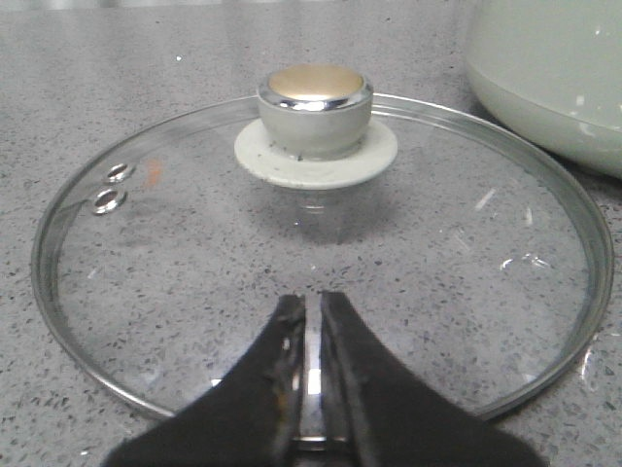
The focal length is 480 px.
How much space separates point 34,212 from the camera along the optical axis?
230 mm

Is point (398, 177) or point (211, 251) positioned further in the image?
point (398, 177)

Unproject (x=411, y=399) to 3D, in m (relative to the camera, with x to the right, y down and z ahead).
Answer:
(0.014, 0.026, 0.068)

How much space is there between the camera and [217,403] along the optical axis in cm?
6.6

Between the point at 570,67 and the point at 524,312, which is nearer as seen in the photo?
the point at 524,312

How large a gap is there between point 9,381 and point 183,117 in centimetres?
20.2

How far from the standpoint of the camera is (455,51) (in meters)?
0.432

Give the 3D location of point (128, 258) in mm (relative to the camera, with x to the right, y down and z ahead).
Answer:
(-77, 18, 202)

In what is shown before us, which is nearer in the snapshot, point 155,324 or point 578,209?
point 155,324

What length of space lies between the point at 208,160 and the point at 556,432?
0.677 ft

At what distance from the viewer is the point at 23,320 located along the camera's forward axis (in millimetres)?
175

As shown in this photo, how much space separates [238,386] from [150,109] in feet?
0.965

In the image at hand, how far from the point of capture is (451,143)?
28.2cm

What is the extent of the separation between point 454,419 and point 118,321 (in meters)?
0.142

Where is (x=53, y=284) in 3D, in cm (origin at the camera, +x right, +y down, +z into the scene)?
(-10.1, 2.8, 18.9)

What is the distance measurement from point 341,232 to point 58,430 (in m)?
0.126

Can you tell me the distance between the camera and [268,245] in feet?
0.679

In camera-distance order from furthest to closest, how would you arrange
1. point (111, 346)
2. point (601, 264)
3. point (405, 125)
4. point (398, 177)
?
point (405, 125) → point (398, 177) → point (601, 264) → point (111, 346)

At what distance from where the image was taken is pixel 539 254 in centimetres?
20.0

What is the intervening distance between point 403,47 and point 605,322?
33.2 centimetres

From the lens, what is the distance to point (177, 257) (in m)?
0.201

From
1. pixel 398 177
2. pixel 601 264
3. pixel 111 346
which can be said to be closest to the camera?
pixel 111 346

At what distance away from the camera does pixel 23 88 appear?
1.201 ft
